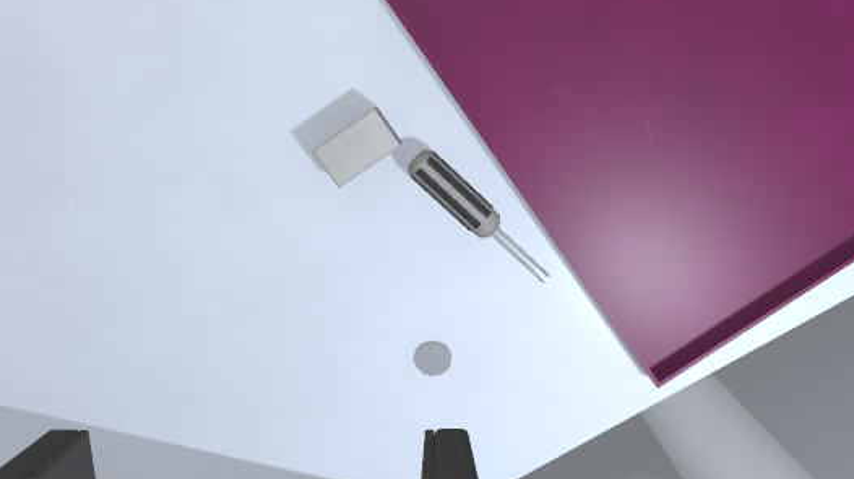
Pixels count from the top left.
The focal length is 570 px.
> I need to know whether the coin is less than 10 cm from the hand's fingertips. (Y/N)
N
> distance gripper fingertips→the screwdriver?
About 22.8 cm
> Should the end effector go left or right so it's aligned with the tray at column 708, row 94?
Right
> Along the approach direction, how far must the gripper still advance to reach the block?
About 21.9 cm
> For alignment with pixel column 567, row 372, would you move the gripper left or right?
Right
